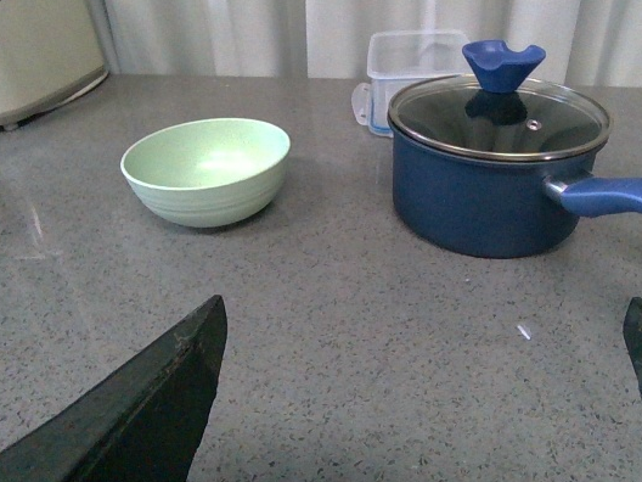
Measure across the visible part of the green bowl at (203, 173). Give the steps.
Actual span ≈ 12.3 cm
Opposite edges: (123, 172), (285, 172)
Span in the image = 285 − 123 = 162 px
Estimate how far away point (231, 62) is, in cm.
74.9
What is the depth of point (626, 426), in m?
0.24
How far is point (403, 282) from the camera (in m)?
0.34
